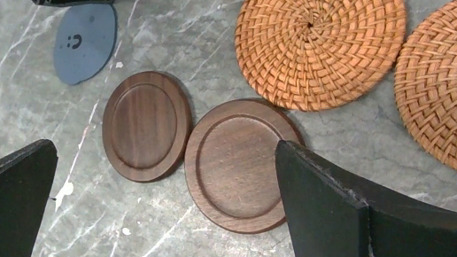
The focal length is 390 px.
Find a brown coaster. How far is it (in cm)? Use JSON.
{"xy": [148, 121], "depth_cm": 31.0}
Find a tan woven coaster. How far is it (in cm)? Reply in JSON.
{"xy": [320, 30], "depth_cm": 24.3}
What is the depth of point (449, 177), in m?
0.201
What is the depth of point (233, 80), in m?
0.279
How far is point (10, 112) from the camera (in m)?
0.429
